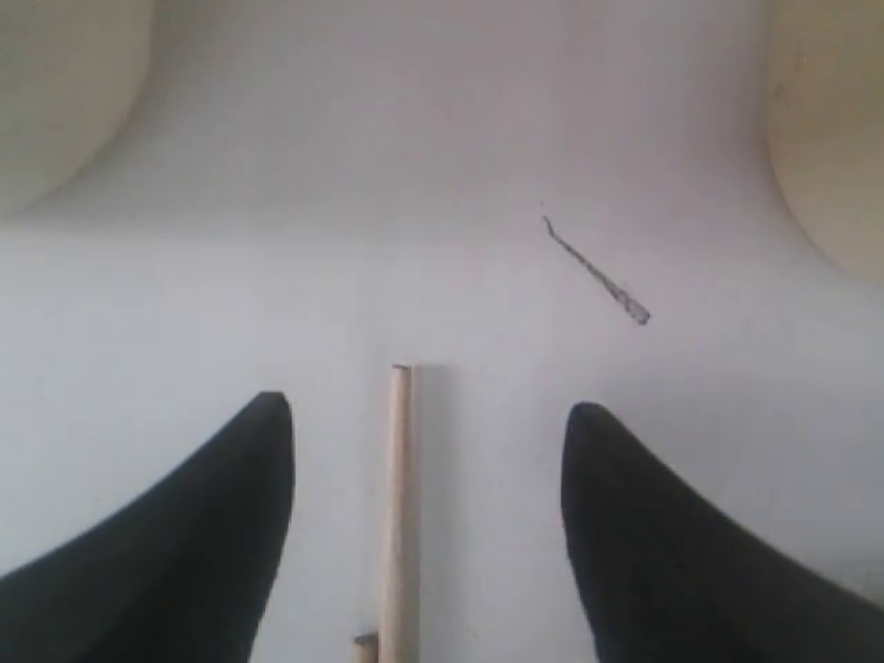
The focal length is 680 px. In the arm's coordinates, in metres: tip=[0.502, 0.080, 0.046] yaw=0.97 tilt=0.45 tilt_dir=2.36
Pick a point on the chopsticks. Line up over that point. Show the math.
Chopsticks: at (398, 499)
Where the gripper would land: (416, 445)
Error right in the picture ≈ -0.004 m
Error up in the picture ≈ -0.014 m
Picture right, in the arm's axes = (cos(yaw), sin(yaw)) = (cos(0.97), sin(0.97)) = (0.565, 0.825)
Picture up, in the arm's axes = (-sin(yaw), cos(yaw)) = (-0.825, 0.565)
Move = error right * picture right + error up * picture up = -0.004 * (0.565, 0.825) + (-0.014) * (-0.825, 0.565) = (0.009, -0.011) m
New position = tip + move = (0.502, 0.080) + (0.009, -0.011) = (0.511, 0.069) m
Length of the move = sqrt(0.009^2 + (-0.011)^2) = 0.014 m
Lined up before moving (within 0.02 m)? 0.014 < 0.02, so yes
